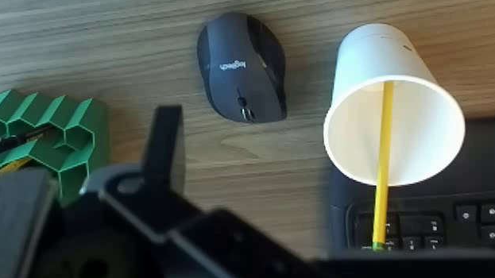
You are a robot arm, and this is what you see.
Q1. teleop here, will the dark computer mouse fit between the pads at 3 centimetres open? Yes or no?
A1. No

